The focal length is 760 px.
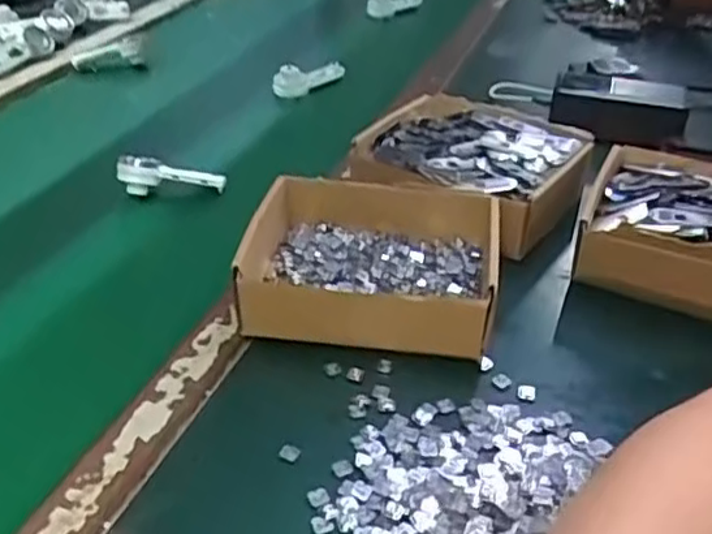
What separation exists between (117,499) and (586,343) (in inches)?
12.09

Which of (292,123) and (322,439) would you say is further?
(292,123)

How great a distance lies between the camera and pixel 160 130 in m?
1.055

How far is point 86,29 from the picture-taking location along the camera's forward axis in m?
0.989

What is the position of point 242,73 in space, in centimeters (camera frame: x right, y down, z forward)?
(-16.3, -27.8, 109.2)

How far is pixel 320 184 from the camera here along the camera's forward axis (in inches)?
22.08

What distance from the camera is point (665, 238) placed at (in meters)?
0.517

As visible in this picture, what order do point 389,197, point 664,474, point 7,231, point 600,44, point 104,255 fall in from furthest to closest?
point 600,44, point 7,231, point 104,255, point 389,197, point 664,474

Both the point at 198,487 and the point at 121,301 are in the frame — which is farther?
the point at 121,301

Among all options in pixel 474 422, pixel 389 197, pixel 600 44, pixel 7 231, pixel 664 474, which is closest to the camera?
pixel 664 474

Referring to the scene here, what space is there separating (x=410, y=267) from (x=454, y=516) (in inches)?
7.90

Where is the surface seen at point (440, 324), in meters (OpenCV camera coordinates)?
(0.053, 0.036, 0.469)

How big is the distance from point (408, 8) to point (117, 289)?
2.001 feet

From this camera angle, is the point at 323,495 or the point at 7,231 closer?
the point at 323,495

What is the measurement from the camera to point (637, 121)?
69.9 cm

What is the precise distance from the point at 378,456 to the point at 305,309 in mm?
103

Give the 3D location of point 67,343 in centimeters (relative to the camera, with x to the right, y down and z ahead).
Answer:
(-29.8, 7.8, 78.5)

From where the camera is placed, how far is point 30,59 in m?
0.919

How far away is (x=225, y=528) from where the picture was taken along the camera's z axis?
0.387m

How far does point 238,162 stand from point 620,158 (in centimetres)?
46.5

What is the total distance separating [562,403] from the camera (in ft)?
1.505

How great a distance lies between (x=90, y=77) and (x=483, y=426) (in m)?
0.714

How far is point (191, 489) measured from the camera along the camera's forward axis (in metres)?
0.406
